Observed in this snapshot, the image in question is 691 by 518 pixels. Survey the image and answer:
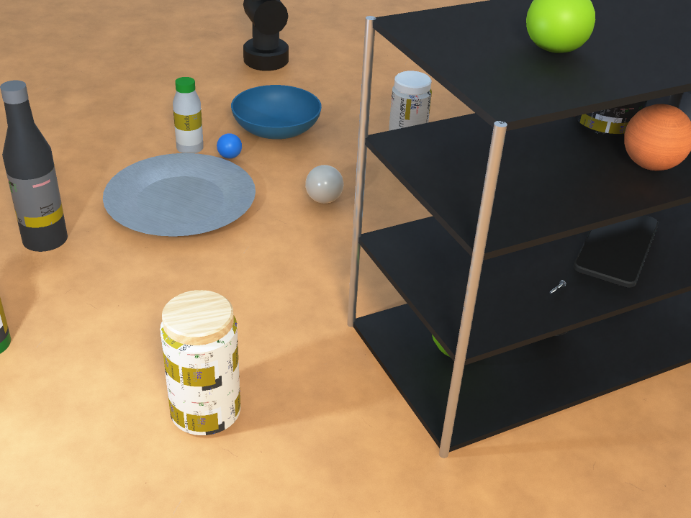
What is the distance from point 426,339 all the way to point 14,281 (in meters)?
0.535

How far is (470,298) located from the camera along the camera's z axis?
0.785 meters

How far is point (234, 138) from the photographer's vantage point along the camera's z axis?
1.359 metres

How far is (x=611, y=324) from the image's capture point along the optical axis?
1092 millimetres

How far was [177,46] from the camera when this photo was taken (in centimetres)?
170.5

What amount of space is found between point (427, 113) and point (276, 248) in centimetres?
33.8

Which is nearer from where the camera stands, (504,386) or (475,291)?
(475,291)

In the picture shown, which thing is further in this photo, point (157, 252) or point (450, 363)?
point (157, 252)

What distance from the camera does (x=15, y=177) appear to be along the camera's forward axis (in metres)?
1.101

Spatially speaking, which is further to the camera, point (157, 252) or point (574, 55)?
point (157, 252)

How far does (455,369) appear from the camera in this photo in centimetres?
84.2

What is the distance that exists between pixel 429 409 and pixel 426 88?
0.551 metres

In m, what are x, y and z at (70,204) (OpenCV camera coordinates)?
(-0.400, -0.079, 1.262)

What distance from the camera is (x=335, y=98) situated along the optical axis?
1559mm

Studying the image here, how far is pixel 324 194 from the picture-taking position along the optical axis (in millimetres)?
1260

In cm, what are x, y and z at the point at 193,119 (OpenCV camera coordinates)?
(-23.8, -21.7, 135.3)

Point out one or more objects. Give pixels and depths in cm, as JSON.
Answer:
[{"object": "bowl", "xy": [276, 111], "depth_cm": 149.7}, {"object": "bottle", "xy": [31, 174], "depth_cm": 109.9}]

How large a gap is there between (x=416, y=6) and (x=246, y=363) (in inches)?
45.96
